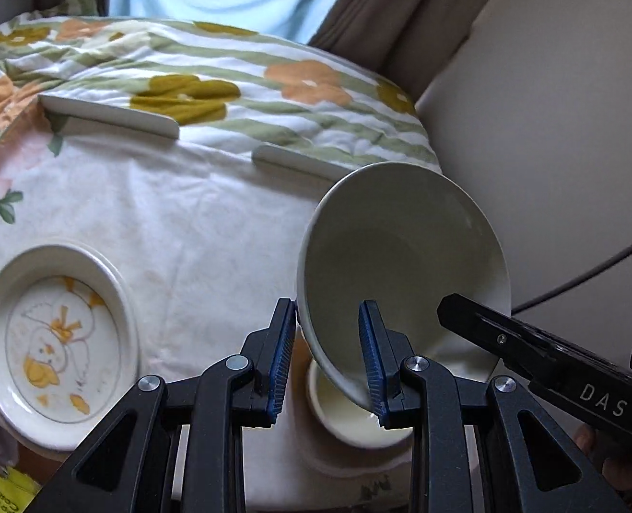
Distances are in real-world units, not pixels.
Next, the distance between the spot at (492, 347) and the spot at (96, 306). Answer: roughly 29.9 cm
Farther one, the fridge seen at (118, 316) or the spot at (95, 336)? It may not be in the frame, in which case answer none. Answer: none
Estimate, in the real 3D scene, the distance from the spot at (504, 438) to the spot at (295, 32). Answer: roughly 158.6 cm
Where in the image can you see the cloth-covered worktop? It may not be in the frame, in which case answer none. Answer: (193, 237)
